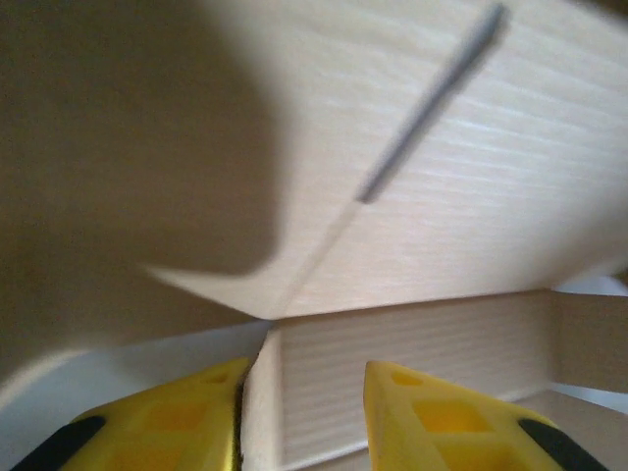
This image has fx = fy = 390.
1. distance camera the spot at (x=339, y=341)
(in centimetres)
12.0 cm
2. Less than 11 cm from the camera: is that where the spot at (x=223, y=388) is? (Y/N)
Y
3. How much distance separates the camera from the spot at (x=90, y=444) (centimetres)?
5.7 cm
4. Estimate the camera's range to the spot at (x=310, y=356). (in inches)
4.5 in
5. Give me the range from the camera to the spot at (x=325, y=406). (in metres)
0.116 m
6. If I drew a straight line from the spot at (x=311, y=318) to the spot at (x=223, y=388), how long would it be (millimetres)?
45 mm
